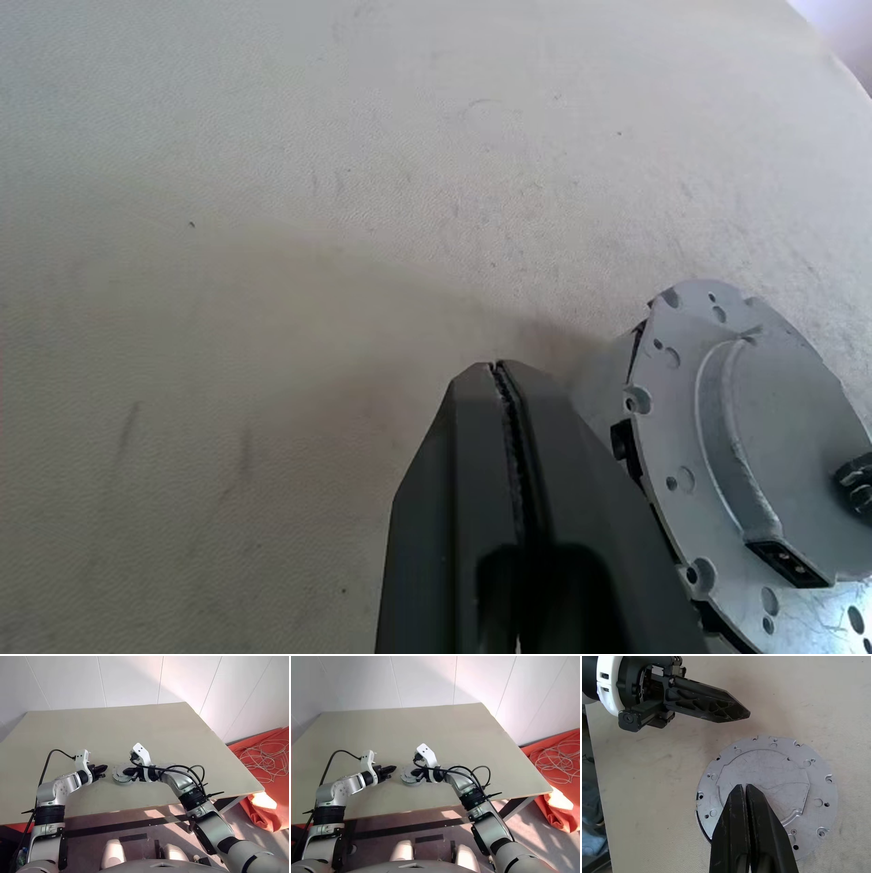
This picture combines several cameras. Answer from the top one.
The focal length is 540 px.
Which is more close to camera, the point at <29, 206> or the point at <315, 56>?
the point at <29, 206>

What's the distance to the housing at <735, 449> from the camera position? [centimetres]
10.2 cm

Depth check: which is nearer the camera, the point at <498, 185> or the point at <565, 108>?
the point at <498, 185>

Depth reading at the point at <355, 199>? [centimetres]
15.5 cm

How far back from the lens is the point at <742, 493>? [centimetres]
10.1 cm

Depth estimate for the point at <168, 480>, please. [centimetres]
9.8 cm

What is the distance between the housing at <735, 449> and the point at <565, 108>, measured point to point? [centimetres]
17.4 cm

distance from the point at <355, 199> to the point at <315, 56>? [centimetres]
6.3 cm

